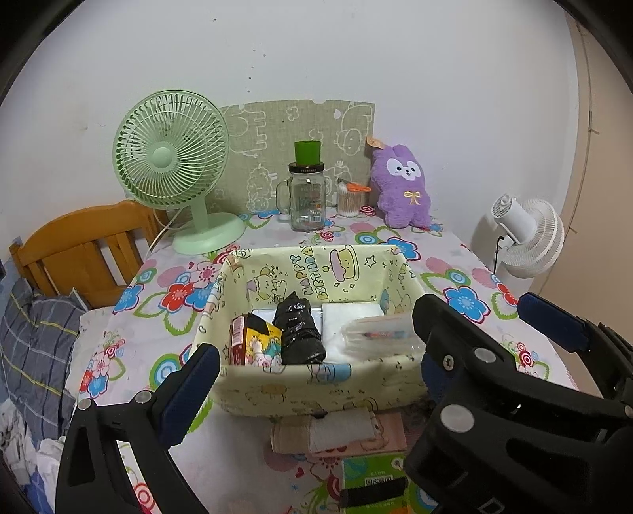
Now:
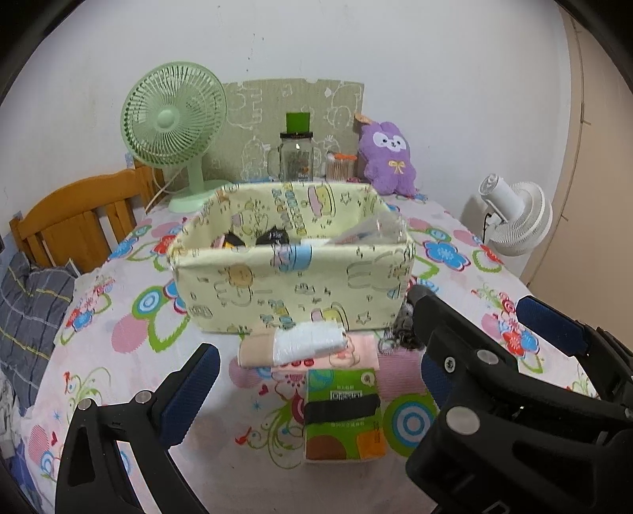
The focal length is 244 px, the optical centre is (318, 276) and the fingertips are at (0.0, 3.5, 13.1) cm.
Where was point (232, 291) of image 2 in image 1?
[264, 396]
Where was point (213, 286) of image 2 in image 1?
[244, 394]
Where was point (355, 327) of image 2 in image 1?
[384, 408]
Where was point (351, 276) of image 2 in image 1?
[387, 379]
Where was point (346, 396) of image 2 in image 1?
[378, 481]
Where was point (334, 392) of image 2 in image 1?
[368, 478]
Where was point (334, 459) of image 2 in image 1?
out of view
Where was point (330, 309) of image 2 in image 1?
[362, 401]
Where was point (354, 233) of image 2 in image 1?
[389, 329]
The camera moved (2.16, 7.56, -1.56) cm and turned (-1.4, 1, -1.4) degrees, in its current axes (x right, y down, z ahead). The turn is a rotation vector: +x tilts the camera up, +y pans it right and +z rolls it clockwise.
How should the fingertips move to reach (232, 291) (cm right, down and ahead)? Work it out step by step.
Match in image 1: (264, 396)
Lens distortion: too large to triangulate
Depth by eye ~ 18.5 cm
Right of the camera ~ -6.8 cm
Down from the camera ~ 1.2 cm
From the fingertips = (right, down, depth) - fingertips = (-6.8, 1.2, 18.5) - (0.0, 3.5, 13.1) = (-6.8, -2.3, 5.4) cm
Between the fingers? no
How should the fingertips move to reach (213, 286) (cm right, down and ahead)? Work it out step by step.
Match in image 1: (244, 394)
Lens distortion: too large to triangulate
Depth by eye ~ 17.9 cm
Right of the camera ~ -8.3 cm
Down from the camera ~ 0.8 cm
From the fingertips = (right, down, depth) - fingertips = (-8.3, 0.8, 17.9) - (0.0, 3.5, 13.1) = (-8.3, -2.7, 4.8) cm
Between the fingers? no
